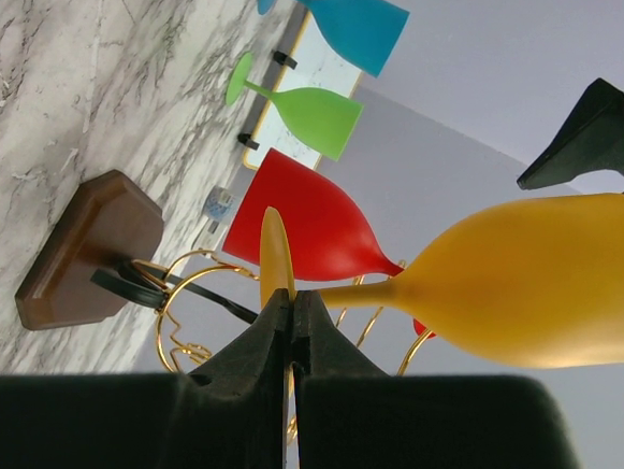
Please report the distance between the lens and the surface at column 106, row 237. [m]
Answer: Roughly 0.345 m.
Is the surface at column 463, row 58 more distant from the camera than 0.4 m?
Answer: yep
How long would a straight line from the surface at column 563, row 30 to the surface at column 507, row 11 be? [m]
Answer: Approximately 0.087 m.
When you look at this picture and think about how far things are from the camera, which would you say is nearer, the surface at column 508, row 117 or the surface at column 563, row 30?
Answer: The surface at column 563, row 30 is nearer the lens.
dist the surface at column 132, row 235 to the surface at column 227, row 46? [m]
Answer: 0.229 m or so.
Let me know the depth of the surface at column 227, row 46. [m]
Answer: That's 0.464 m.
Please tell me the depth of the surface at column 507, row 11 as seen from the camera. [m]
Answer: 0.639 m, roughly.
